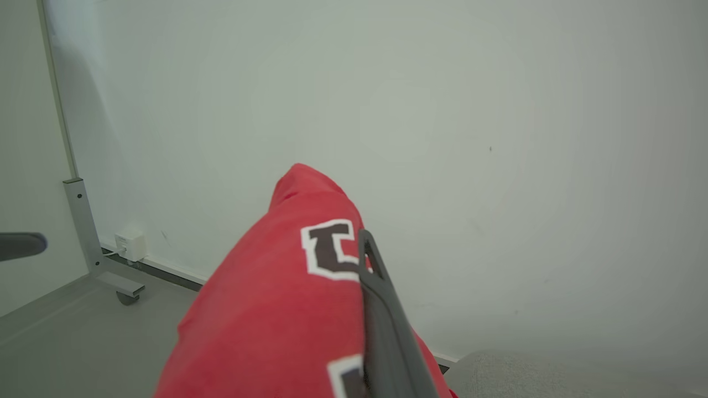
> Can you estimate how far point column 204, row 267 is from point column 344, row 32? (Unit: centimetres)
Straight line: 77.5 centimetres.
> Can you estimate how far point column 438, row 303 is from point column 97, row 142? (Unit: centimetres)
Straight line: 113.2 centimetres.
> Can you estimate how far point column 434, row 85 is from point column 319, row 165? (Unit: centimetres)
Straight line: 28.8 centimetres.
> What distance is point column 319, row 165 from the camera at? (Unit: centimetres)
The depth is 61.9 centimetres.
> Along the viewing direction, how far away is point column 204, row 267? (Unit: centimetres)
Looks like 86.2 centimetres.
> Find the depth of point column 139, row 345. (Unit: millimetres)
That's 697 millimetres.
